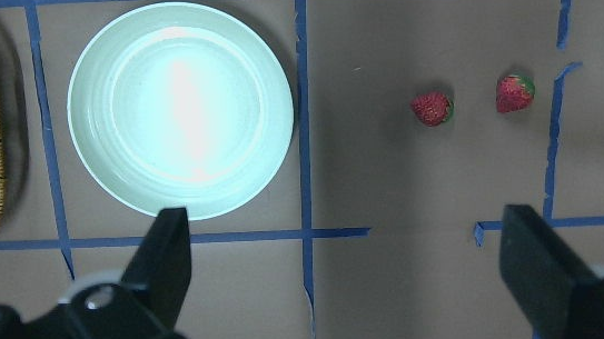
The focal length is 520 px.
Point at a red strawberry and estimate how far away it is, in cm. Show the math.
Location: (433, 108)
Endpoints: (417, 116), (450, 99)
Apparent size = sqrt((450 - 417)^2 + (116 - 99)^2) = 37 px
Real size ≈ 3.2 cm
Depth = focal length * real size / apparent size = 520 * 3.2 / 37 = 45.0 cm
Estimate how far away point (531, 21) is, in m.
0.470
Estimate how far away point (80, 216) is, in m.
0.502
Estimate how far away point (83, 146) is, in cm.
46.8
